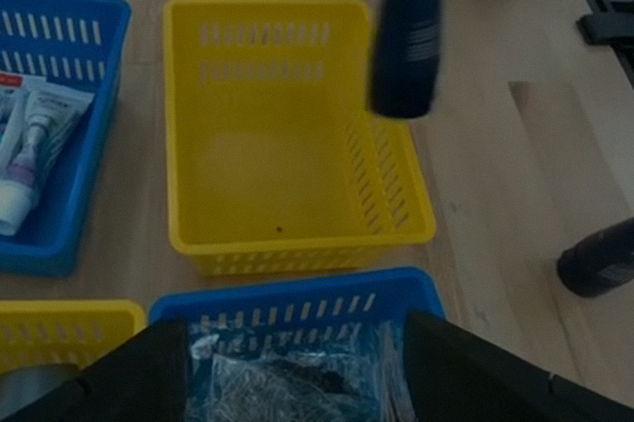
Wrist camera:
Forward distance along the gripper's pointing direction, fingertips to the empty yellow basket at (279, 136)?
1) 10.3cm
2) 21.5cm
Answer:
2
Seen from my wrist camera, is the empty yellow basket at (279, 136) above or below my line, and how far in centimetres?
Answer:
Up: 0.7cm.
